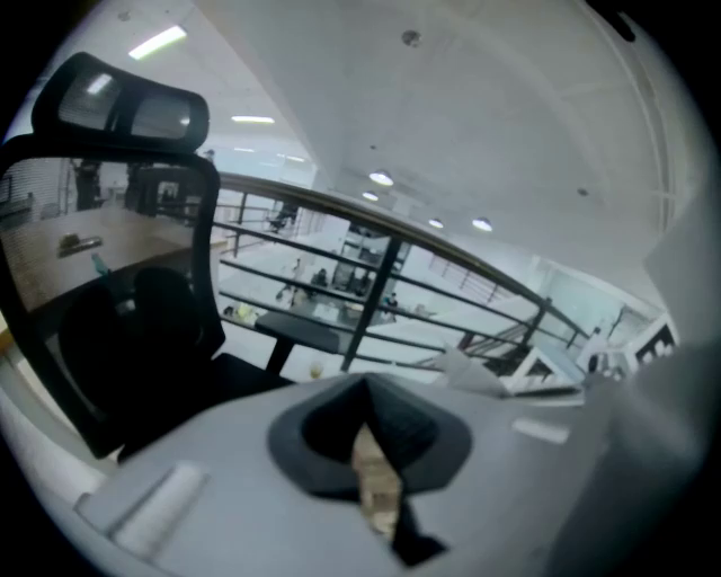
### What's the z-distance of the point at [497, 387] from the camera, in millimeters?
128 millimeters.

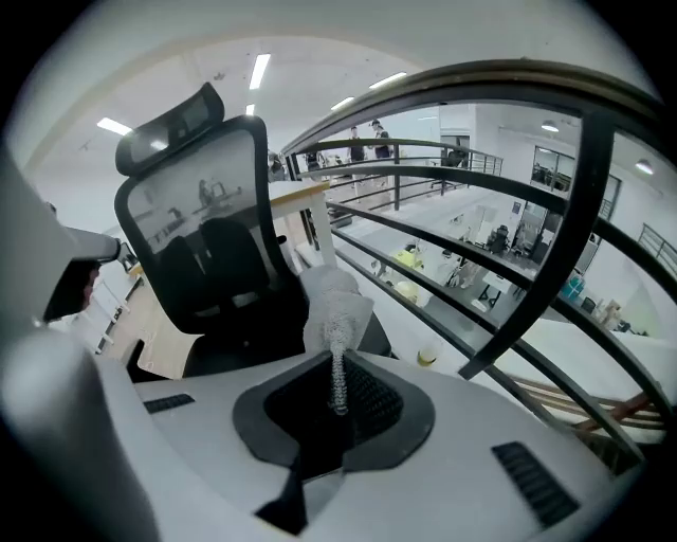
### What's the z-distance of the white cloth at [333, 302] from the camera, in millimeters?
129 millimeters.

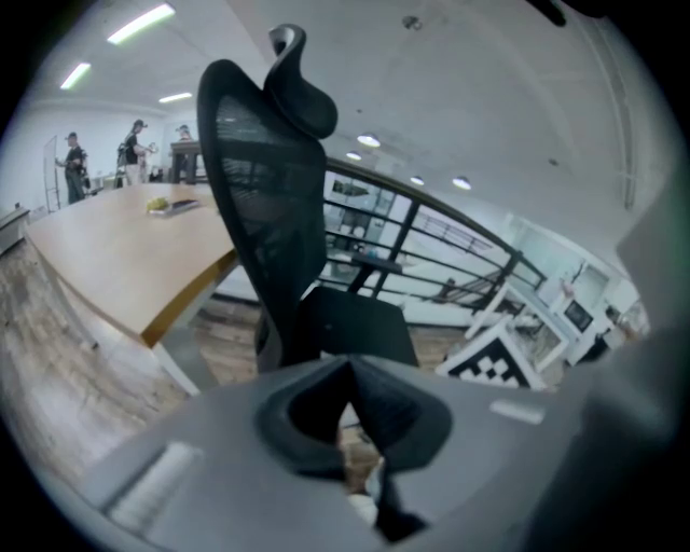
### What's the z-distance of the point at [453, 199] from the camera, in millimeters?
4633 millimeters.

